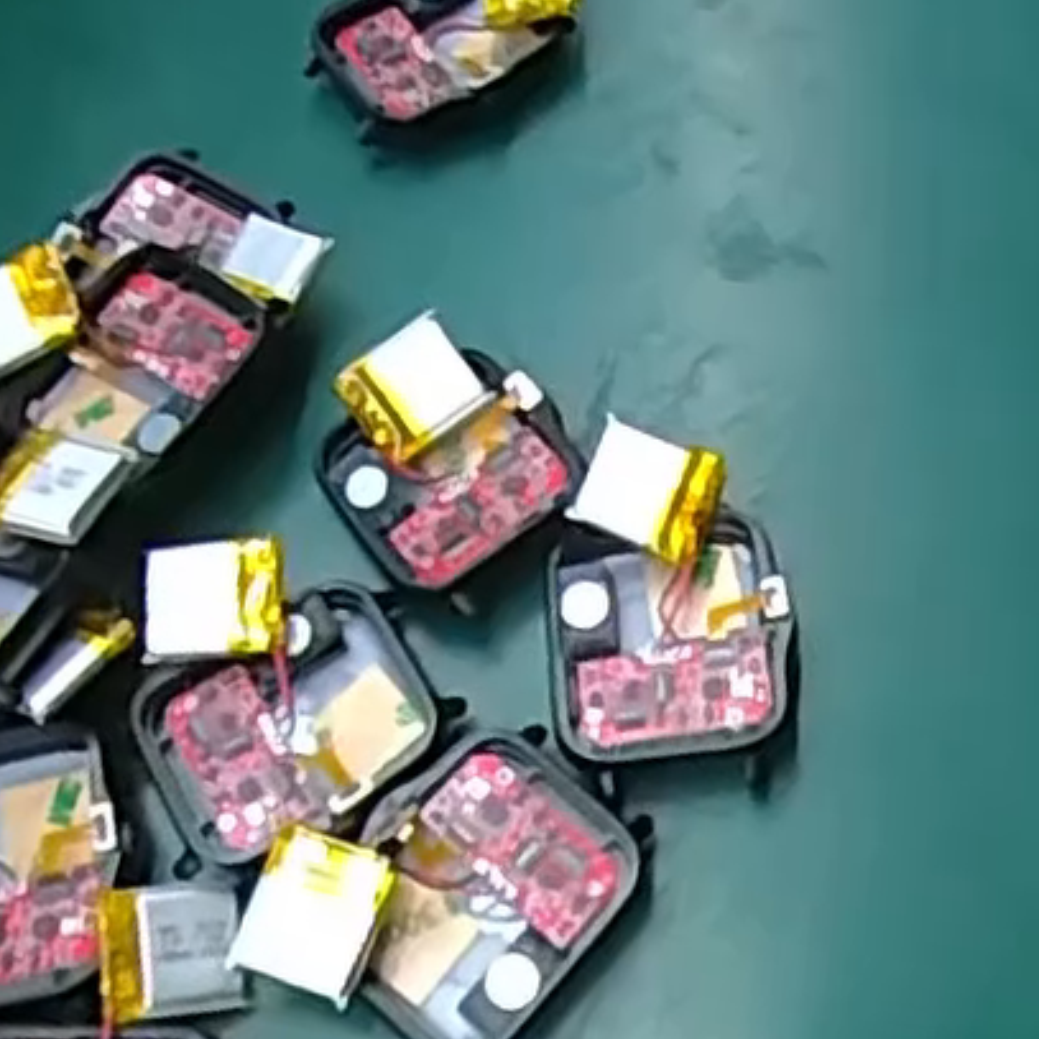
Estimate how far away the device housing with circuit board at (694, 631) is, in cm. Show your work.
Edges: (727, 507), (727, 754)
Physical size ≈ 4.0 cm
Size in pixels = 754 - 507 = 247 px
Focal length ≈ 1610 px
Depth = focal length * physical size / size in pixels = 1610 * 4.0 / 247 = 26.1 cm
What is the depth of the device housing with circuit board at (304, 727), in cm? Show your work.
Edges: (156, 792), (420, 664)
Physical size ≈ 4.6 cm
Size in pixels = sqrt((420 - 156)^2 + (792 - 664)^2) = 293 px
Depth = focal length * physical size / size in pixels = 1610 * 4.6 / 293 = 25.3 cm
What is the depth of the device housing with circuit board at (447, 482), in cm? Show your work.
Edges: (342, 371), (526, 539)
Physical size ≈ 4.3 cm
Size in pixels = sqrt((526 - 342)^2 + (539 - 371)^2) = 249 px
Depth = focal length * physical size / size in pixels = 1610 * 4.3 / 249 = 27.8 cm
